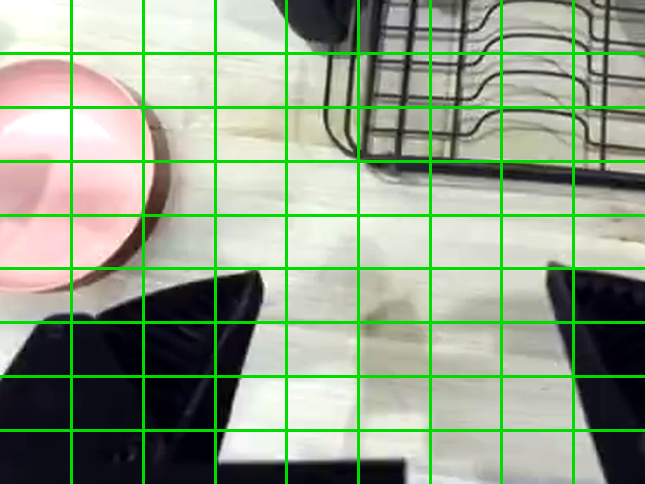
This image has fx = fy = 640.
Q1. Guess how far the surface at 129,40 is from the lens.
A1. Estimated at 523 millimetres.

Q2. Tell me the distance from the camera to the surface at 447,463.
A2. About 441 millimetres from the camera.

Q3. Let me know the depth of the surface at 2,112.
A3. Its depth is about 524 millimetres.

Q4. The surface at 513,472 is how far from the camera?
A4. 434 millimetres.

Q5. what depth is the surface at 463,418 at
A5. Roughly 444 millimetres.

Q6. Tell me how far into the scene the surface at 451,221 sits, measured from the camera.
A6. Its depth is about 466 millimetres.

